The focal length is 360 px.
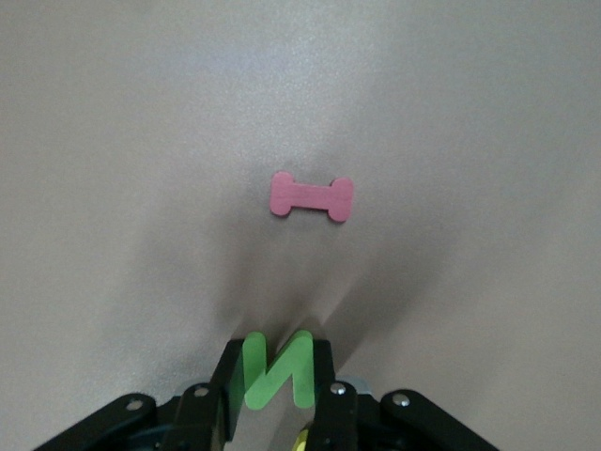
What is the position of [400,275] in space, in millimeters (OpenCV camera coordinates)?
(42, 21, 156)

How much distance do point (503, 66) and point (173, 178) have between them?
0.470ft

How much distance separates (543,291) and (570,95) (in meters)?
0.084

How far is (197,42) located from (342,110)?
64 millimetres

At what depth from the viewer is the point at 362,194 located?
5.99 inches

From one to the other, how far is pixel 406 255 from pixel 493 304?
1.80 inches

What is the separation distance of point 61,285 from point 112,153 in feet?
0.198

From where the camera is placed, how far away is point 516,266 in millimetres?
157

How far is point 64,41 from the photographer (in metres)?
0.142

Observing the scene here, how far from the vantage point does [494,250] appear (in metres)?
0.156

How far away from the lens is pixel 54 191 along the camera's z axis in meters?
0.149

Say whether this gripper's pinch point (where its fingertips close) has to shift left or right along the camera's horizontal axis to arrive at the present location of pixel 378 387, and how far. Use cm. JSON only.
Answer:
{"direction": "right", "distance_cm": 4.5}

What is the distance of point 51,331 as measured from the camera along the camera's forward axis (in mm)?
156

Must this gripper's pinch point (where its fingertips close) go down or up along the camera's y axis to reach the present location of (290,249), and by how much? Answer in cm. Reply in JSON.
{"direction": "up", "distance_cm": 5.0}

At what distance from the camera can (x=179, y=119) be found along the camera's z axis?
147 millimetres

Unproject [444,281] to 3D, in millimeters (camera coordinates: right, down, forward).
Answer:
(62, 24, 157)

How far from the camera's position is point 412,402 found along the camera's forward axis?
10.6 cm

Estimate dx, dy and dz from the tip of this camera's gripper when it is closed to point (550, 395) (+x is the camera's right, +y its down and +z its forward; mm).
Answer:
(125, 17, 1)

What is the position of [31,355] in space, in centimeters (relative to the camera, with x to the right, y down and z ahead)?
(-11.8, 5.6, 15.7)

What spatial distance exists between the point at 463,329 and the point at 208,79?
0.152 metres

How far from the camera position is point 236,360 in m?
0.142

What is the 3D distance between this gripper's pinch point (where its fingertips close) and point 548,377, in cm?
12.3
